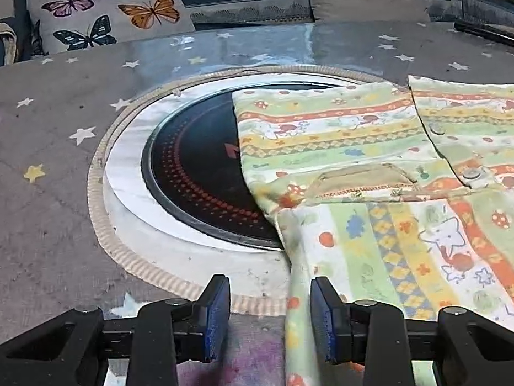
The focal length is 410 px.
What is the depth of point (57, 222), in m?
0.23
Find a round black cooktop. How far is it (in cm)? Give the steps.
Location: (197, 163)
Edge pixels: (155, 198), (241, 172)
Span in the image = √((241 - 155)² + (198 - 172)²) = 90 px
Actual span ≈ 6.1 cm
Depth = focal length · actual span / span in the image = 410 · 6.1 / 90 = 27.8 cm
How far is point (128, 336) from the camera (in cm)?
9.1
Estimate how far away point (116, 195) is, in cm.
25.6
